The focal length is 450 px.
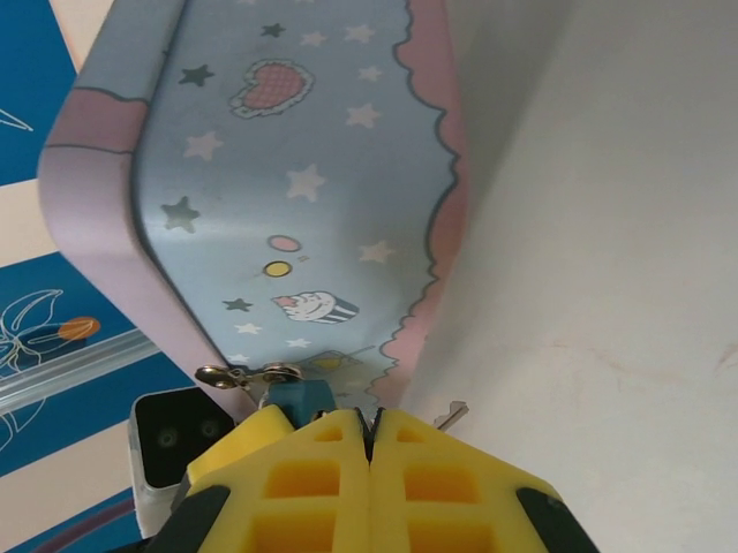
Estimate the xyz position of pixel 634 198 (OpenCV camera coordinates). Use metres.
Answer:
(0.085, -0.024, 0.142)

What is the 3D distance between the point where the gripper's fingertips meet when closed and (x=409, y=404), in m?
0.266

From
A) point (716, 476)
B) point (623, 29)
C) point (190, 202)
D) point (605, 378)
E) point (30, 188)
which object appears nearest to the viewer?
point (190, 202)

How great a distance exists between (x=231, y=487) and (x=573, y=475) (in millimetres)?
201

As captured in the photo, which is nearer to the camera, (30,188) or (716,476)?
(716,476)

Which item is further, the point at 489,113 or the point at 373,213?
the point at 489,113

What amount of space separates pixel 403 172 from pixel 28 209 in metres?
0.616

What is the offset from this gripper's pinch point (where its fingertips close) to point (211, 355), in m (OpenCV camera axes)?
(-0.044, -0.012, 0.031)

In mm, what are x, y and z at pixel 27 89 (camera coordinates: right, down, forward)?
(-335, -184, 443)

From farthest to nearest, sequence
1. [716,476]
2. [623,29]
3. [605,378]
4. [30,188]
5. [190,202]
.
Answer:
[30,188]
[605,378]
[716,476]
[623,29]
[190,202]

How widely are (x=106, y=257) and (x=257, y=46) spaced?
0.168ft

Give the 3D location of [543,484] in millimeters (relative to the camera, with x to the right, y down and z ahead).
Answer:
(26, 31, 66)

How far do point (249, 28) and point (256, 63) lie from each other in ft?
0.035

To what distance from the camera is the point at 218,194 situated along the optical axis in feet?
0.259

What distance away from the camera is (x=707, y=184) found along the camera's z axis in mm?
123

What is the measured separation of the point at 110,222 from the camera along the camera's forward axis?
0.260 ft

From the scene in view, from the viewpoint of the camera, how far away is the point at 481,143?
190 mm

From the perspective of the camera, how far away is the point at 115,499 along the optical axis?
685 millimetres

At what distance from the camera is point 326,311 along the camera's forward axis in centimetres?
10.3

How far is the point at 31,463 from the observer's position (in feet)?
2.282

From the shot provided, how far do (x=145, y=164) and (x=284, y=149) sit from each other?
0.080 ft

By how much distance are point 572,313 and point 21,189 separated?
593 mm

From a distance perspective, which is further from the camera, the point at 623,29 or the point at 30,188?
the point at 30,188

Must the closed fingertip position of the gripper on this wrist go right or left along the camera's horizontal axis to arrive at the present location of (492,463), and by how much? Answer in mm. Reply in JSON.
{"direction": "right", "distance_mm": 18}

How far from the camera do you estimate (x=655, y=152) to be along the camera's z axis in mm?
132

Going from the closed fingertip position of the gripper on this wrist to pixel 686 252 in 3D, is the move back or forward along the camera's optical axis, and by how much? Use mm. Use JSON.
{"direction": "forward", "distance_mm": 41}

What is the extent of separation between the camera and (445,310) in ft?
0.853
